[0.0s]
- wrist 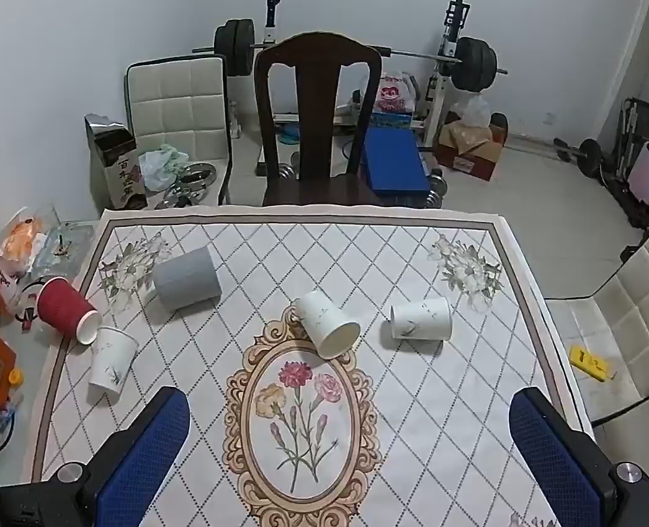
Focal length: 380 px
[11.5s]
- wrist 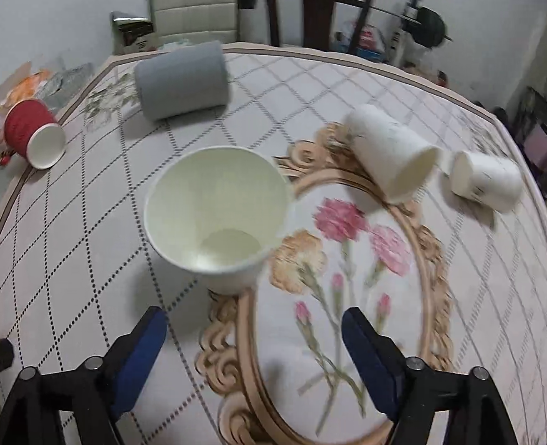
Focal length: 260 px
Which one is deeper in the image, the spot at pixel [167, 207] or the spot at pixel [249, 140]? the spot at pixel [249, 140]
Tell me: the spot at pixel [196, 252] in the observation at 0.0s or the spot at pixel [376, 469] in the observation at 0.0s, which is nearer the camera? the spot at pixel [376, 469] in the observation at 0.0s
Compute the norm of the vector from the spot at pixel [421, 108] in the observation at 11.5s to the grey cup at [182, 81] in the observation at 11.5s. 36.5 centimeters
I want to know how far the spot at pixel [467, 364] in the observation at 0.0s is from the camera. 57.4 centimeters
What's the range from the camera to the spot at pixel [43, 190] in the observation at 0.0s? 83.2 centimeters
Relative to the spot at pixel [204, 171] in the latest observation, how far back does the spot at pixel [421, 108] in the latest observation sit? 20.1 centimeters
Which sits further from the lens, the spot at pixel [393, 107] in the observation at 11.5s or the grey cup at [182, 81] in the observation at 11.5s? the spot at pixel [393, 107] in the observation at 11.5s
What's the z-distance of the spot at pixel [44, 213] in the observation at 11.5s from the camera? 20.7 centimeters
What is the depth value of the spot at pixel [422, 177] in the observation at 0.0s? 182.3 centimeters
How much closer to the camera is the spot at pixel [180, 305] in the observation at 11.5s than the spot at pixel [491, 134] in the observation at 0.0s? 191.2 centimeters
